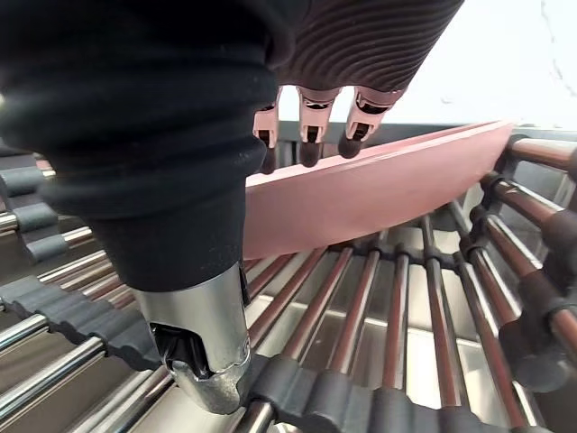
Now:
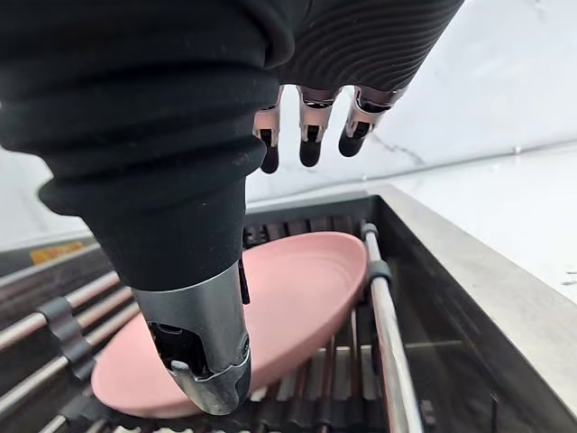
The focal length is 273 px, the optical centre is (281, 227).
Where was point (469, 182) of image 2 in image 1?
out of view
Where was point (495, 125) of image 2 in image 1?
out of view
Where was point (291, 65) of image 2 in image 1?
on the gripper
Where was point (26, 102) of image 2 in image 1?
on the gripper
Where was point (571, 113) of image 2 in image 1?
out of view
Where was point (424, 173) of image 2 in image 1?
out of view
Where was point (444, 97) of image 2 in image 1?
out of view
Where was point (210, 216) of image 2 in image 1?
on the gripper
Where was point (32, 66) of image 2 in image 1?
on the gripper
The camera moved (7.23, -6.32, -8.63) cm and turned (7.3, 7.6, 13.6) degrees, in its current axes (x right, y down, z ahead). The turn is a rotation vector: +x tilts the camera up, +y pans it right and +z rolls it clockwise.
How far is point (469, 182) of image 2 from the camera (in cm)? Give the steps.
In image 1: out of view, so can't triangulate
Estimated depth ≈ 41.5 cm
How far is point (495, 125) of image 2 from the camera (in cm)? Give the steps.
In image 1: out of view, so can't triangulate
Estimated depth ≈ 40.3 cm
